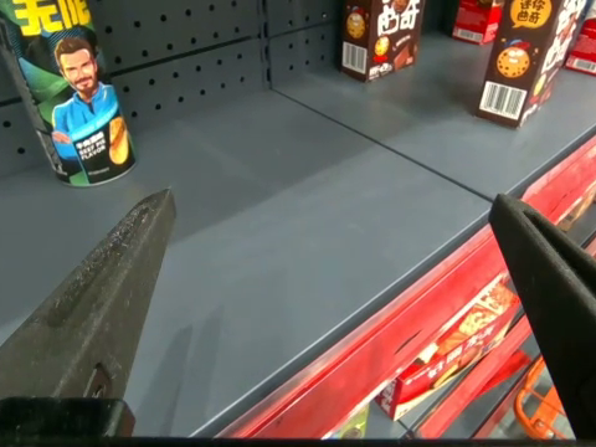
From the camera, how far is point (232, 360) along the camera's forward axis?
0.826 ft

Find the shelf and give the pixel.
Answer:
[313, 212]

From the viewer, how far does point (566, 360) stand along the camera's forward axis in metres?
0.09

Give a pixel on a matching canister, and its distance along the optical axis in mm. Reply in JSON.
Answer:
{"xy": [71, 101], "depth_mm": 344}

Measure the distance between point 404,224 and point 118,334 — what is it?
0.28m

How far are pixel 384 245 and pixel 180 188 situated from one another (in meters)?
0.19

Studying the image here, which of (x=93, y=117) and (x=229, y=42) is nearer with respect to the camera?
(x=93, y=117)

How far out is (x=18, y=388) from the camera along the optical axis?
0.07 m

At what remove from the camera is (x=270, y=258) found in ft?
1.00

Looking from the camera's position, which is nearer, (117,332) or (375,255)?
(117,332)

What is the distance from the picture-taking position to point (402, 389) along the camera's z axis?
1.820ft

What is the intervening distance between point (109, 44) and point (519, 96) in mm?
440

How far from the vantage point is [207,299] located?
0.920 feet

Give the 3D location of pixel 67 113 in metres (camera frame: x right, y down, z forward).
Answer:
(-0.198, -0.094, 0.348)

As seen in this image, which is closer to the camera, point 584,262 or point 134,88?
point 584,262

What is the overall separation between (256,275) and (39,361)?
22.7 centimetres

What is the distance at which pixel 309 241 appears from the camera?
0.32 metres

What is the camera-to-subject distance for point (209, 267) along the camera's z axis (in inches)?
11.78

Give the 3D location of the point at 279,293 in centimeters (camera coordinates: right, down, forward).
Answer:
(-1.2, 4.9, 28.4)
